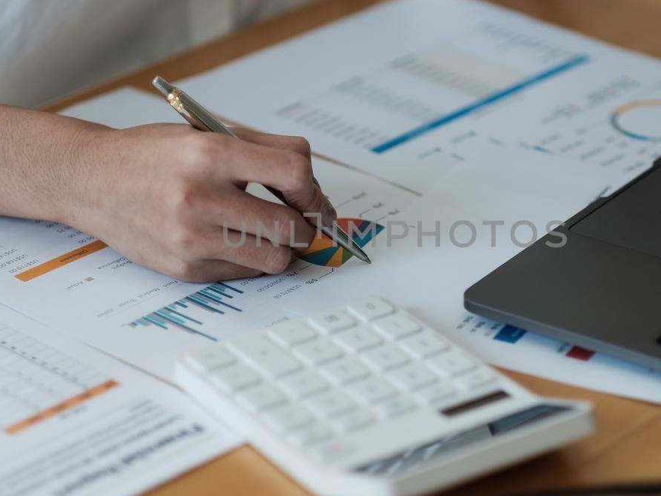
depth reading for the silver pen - 33 inches
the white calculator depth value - 29 inches
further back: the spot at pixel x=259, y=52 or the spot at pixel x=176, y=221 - the spot at pixel x=259, y=52
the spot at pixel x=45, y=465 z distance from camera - 29 inches
